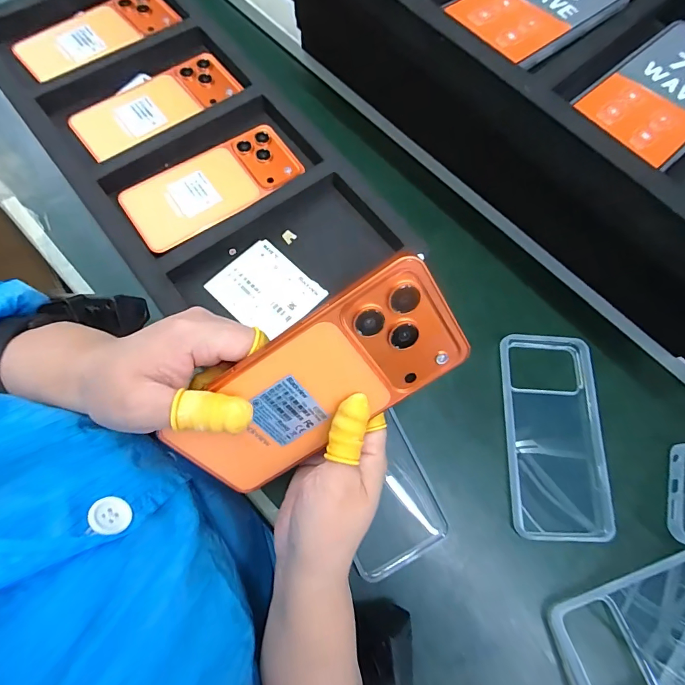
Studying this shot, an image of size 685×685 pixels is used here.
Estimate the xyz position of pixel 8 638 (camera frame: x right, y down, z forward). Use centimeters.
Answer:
(-12.8, 11.4, 15.0)

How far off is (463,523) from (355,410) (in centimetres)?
17.1

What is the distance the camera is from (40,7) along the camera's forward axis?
41.8 centimetres

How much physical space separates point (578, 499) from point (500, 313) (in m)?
0.169

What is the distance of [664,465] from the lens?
334 millimetres

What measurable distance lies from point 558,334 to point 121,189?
422 millimetres

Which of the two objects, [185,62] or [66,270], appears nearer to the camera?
[66,270]

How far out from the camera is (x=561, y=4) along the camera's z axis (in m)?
0.306

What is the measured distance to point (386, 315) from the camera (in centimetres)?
19.1

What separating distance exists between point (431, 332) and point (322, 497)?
0.102 m

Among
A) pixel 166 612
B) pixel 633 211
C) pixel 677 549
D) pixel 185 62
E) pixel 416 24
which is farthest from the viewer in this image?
pixel 185 62

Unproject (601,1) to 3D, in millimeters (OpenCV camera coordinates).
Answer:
(207, -273, 312)

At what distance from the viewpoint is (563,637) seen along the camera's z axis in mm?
289

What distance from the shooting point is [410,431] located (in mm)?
339

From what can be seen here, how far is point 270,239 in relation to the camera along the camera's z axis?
1.198 feet

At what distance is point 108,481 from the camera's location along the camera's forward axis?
20.9cm

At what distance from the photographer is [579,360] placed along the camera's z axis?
35.2 centimetres

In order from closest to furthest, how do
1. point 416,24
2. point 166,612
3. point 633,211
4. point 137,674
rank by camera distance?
point 137,674 < point 166,612 < point 633,211 < point 416,24

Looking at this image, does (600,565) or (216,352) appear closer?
(216,352)

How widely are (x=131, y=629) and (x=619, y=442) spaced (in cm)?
37.8

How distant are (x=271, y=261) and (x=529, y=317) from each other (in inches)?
9.57

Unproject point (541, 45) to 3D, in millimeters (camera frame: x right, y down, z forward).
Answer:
(147, -220, 289)

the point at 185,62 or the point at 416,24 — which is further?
the point at 185,62
